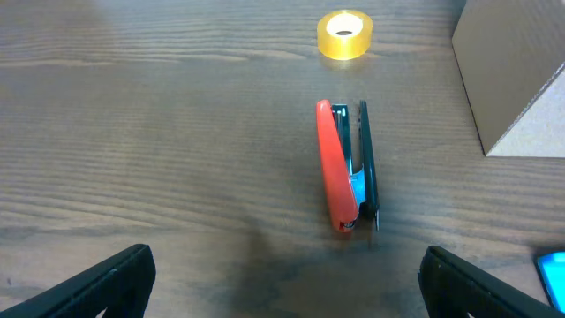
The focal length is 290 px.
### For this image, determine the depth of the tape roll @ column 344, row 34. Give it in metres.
0.277 m

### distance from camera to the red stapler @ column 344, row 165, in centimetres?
18.9 cm

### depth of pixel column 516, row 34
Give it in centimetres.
16.9 cm

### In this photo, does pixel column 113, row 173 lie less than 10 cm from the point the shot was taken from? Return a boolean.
False

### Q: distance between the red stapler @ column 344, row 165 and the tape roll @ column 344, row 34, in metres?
0.154 m

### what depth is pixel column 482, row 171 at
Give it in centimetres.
19.9 cm

